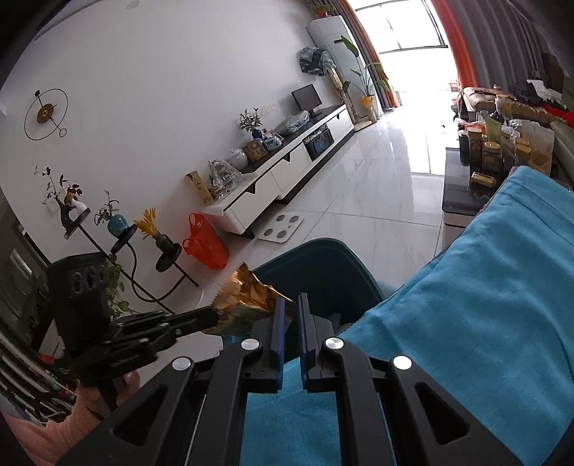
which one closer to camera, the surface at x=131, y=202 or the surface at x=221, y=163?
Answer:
The surface at x=131, y=202
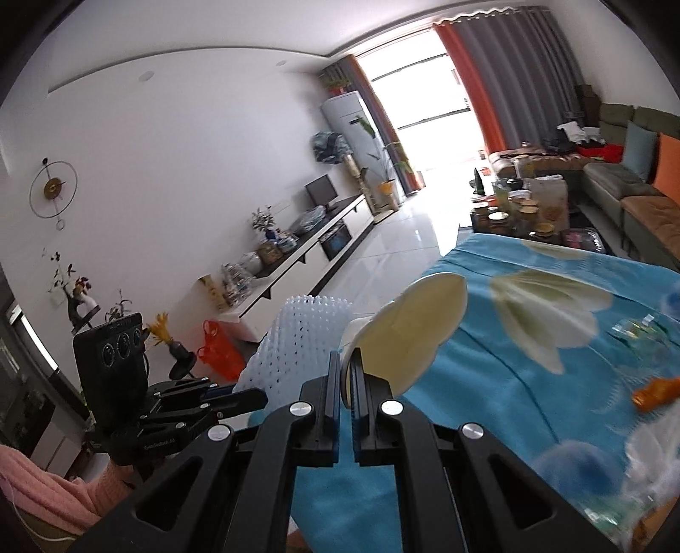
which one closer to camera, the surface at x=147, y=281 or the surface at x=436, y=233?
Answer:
The surface at x=147, y=281
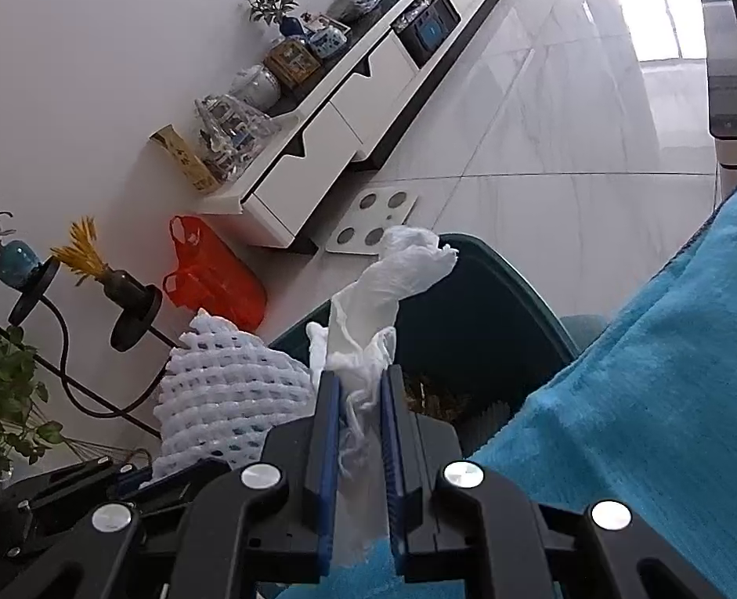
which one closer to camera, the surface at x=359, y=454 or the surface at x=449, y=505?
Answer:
The surface at x=449, y=505
